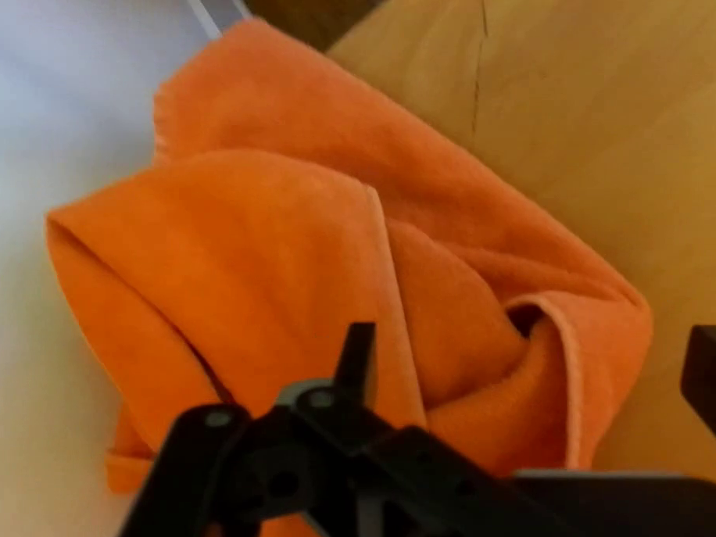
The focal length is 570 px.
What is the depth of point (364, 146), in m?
0.32
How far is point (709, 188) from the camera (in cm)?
30.5
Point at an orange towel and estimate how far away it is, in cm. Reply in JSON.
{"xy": [310, 220], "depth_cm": 28.3}
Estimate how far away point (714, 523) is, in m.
0.09
